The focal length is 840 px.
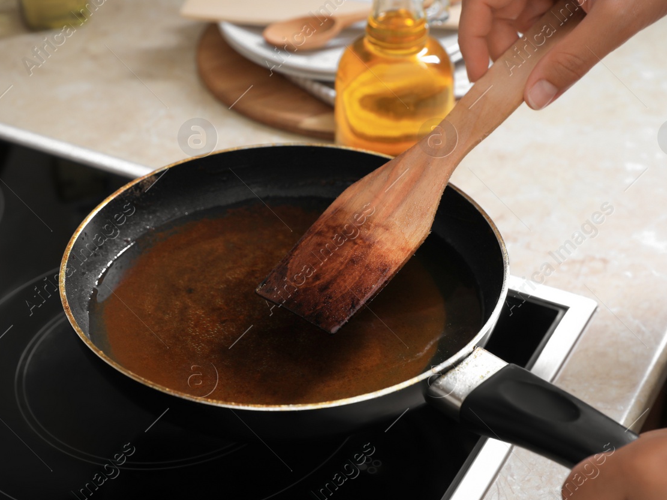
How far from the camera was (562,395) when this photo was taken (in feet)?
1.46

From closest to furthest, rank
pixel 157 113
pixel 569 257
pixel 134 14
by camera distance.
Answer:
pixel 569 257, pixel 157 113, pixel 134 14

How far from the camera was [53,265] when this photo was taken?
0.70 m

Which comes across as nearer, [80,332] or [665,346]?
[80,332]

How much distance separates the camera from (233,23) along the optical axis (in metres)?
0.95

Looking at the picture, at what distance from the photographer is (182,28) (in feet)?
3.46

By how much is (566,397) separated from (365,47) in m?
0.43

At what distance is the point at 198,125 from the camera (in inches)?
35.0

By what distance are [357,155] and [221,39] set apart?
382 millimetres

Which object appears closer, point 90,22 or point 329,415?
point 329,415

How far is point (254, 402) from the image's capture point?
52 centimetres

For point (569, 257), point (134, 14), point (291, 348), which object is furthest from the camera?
point (134, 14)

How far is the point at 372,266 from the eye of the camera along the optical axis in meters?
0.59

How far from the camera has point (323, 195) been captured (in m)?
0.71

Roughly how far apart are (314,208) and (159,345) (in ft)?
0.64

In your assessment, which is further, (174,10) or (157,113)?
(174,10)

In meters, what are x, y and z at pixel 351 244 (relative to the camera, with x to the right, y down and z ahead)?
(0.01, 0.00, 0.60)

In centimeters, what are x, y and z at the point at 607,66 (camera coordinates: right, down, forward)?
(32, -22, 100)

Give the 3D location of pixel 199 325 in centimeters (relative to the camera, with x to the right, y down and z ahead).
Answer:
(-9, 5, 59)

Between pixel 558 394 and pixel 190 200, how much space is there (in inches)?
14.3

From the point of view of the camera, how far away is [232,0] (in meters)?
0.97

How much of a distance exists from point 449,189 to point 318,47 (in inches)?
13.1

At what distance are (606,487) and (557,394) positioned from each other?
0.21 ft
